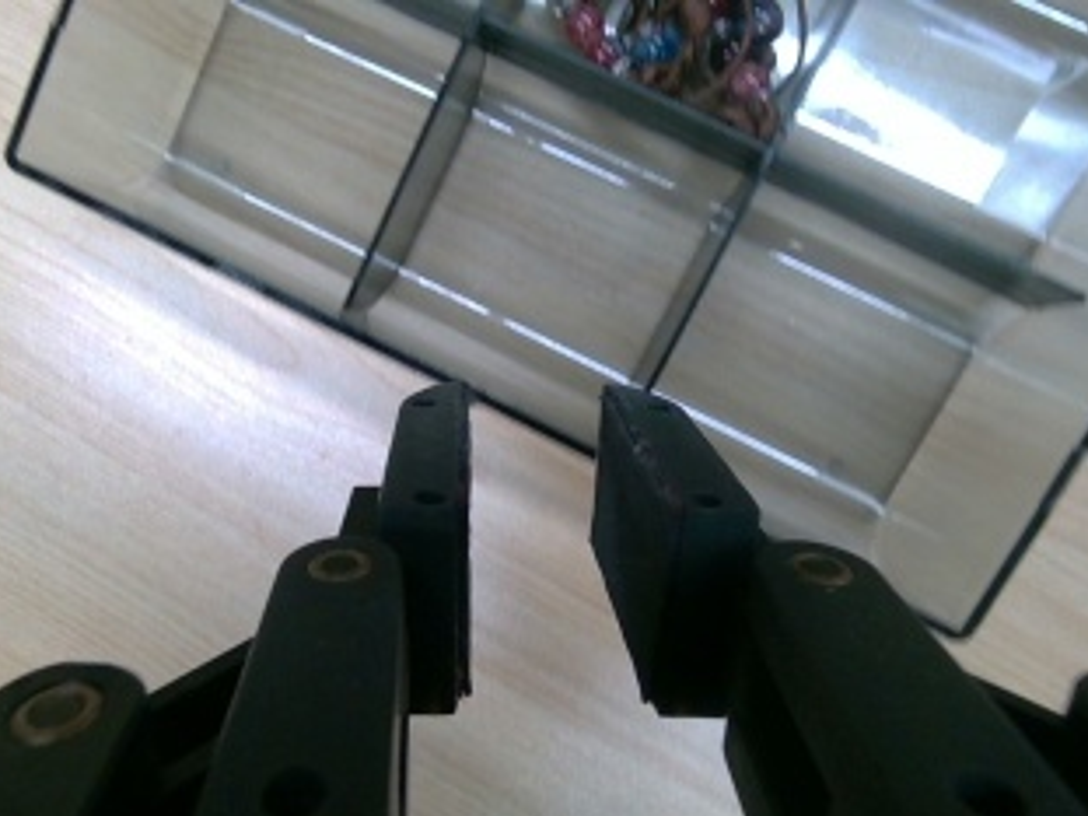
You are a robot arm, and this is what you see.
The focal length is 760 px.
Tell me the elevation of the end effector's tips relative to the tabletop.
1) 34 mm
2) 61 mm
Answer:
2
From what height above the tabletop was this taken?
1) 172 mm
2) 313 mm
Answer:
1
